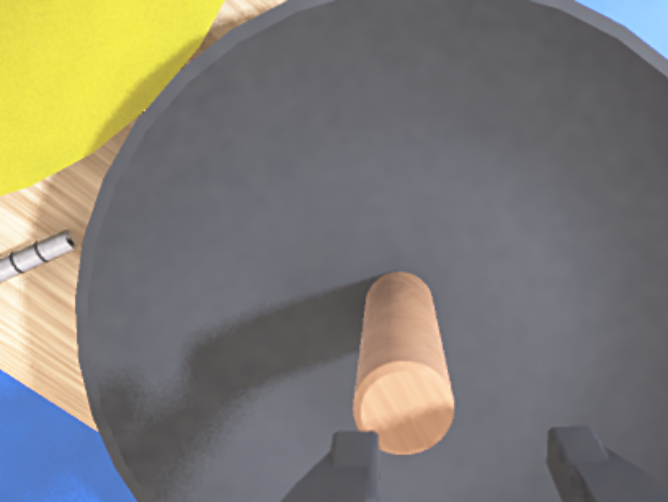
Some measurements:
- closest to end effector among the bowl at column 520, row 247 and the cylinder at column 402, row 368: the cylinder
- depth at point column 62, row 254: 201mm
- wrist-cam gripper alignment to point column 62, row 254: 100mm left; 11mm up
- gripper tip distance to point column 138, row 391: 111mm
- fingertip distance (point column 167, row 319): 110mm
